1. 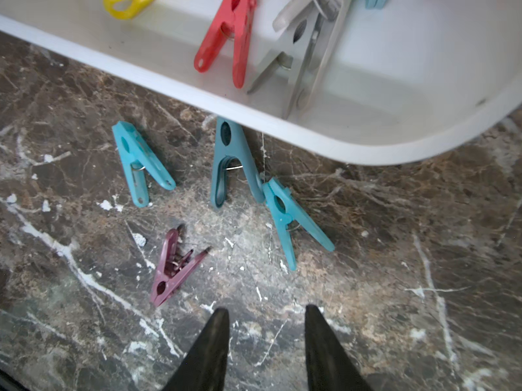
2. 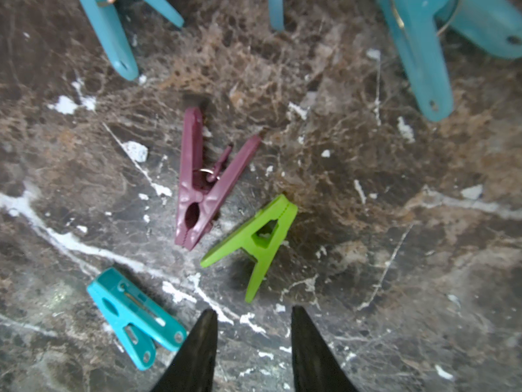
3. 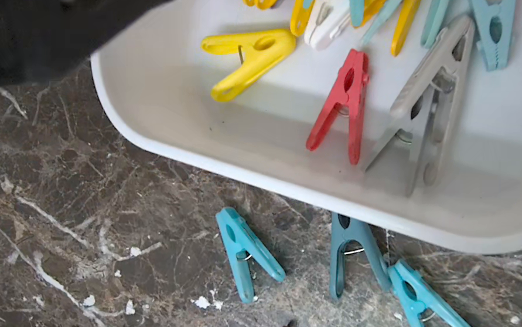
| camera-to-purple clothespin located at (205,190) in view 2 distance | 0.09 meters |
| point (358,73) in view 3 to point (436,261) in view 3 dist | 0.10 meters |
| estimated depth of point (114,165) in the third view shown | 0.31 meters |
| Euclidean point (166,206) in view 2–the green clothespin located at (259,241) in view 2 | 0.05 meters |
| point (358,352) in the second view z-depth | 0.11 meters |
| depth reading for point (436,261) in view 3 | 0.20 meters |
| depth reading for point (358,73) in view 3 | 0.21 meters |
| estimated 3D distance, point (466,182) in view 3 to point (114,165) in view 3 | 0.24 meters |
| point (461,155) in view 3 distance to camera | 0.20 meters |
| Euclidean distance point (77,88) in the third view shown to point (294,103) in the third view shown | 0.18 meters |
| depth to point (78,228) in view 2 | 0.11 meters |
